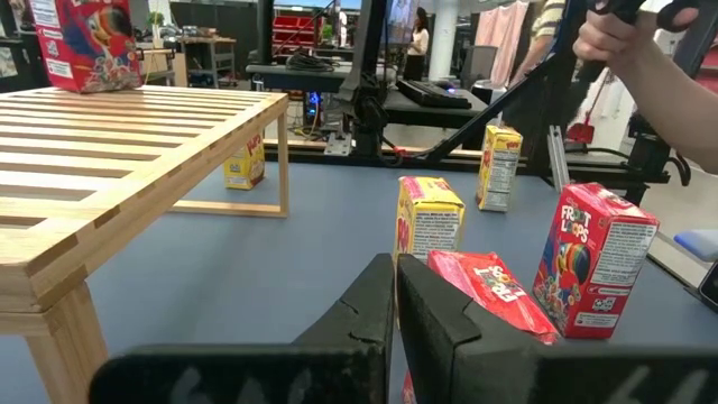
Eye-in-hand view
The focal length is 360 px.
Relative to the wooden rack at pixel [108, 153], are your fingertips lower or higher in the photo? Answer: lower
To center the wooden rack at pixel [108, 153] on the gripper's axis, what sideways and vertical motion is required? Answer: 6.0 inches to the left; 0.6 inches up
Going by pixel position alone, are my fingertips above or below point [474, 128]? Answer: below
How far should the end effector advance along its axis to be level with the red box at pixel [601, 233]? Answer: 6.6 inches
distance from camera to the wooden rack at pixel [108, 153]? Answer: 7.9 inches
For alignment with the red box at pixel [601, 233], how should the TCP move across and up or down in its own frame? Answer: 7.1 inches to the right; 2.5 inches down
